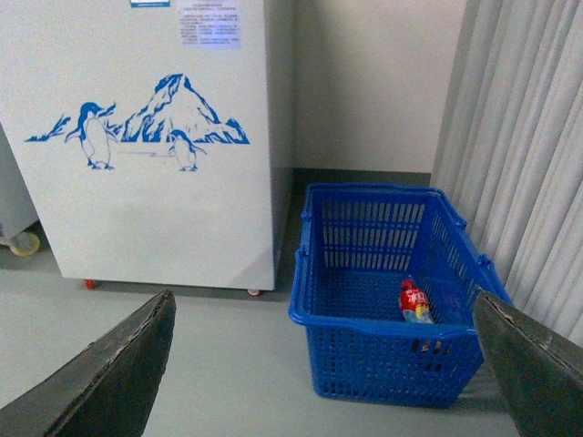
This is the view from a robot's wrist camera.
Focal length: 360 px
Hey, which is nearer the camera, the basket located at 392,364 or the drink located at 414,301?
The basket.
